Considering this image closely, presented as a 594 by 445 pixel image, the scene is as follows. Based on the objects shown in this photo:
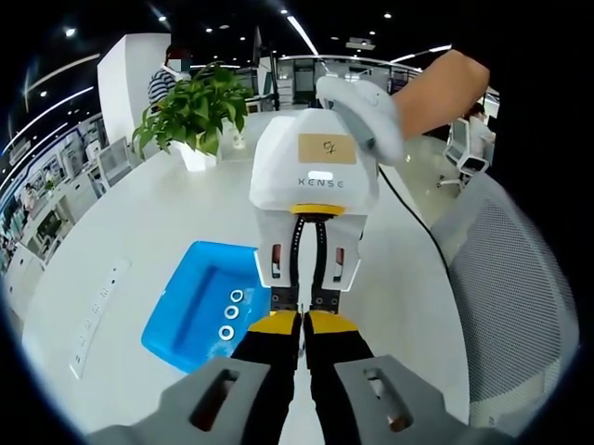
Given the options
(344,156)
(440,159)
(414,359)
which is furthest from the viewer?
(440,159)

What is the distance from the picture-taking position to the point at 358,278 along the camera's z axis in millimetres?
259

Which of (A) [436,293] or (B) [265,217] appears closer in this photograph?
(B) [265,217]

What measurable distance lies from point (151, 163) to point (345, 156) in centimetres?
103.8

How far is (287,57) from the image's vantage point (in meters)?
4.138

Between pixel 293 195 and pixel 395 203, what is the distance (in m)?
0.378

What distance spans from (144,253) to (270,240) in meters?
0.329

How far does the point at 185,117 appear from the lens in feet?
1.317

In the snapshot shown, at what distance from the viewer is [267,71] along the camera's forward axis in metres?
1.408

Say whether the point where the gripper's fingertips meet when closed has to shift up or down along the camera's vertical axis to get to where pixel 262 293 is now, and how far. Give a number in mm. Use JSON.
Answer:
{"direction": "down", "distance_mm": 30}

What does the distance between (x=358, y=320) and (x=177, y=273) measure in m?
0.234

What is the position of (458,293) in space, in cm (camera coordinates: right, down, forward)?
(26.0, 11.7, 23.1)

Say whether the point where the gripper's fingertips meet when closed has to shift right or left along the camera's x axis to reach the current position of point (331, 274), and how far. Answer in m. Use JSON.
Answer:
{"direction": "right", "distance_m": 0.020}

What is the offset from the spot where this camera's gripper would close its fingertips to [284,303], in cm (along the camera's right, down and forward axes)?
(-1.7, 0.5, 3.0)

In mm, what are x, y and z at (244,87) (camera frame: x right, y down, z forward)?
(-172, -413, 476)

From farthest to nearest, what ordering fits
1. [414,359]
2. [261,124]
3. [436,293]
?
1. [261,124]
2. [436,293]
3. [414,359]

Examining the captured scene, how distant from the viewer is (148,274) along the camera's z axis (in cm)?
25.8

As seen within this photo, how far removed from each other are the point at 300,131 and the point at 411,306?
0.827ft

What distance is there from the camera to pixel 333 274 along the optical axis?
146 mm

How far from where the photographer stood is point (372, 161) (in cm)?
10.1

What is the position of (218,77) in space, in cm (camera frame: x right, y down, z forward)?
(-24.2, -42.8, 42.1)

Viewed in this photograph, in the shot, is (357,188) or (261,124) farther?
(261,124)

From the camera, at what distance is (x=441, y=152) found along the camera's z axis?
3014 millimetres

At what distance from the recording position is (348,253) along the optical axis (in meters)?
0.146

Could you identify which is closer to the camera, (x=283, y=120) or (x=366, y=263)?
(x=283, y=120)

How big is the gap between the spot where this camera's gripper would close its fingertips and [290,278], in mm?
37

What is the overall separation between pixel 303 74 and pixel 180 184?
579.8cm
